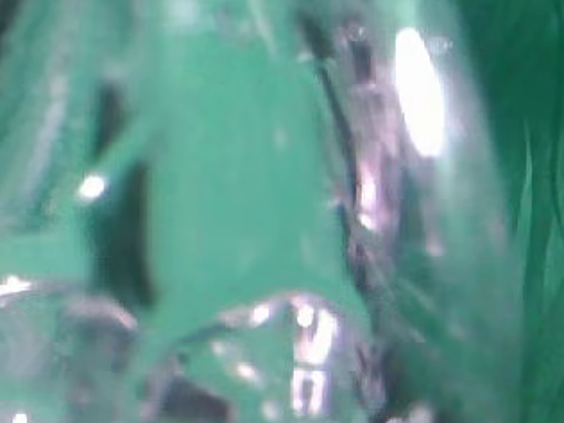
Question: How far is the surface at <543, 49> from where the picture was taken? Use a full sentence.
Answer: The surface at <543, 49> appears at a camera distance of 44.4 cm.

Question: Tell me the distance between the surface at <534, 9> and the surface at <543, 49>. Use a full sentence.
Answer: A string stretched from the surface at <534, 9> to the surface at <543, 49> would measure 2.3 cm.

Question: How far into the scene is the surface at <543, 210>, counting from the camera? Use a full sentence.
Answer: The surface at <543, 210> is at a depth of 42.6 cm.

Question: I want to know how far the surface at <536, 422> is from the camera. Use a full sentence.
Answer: Seen from the camera, the surface at <536, 422> lies at a depth of 40.9 cm.

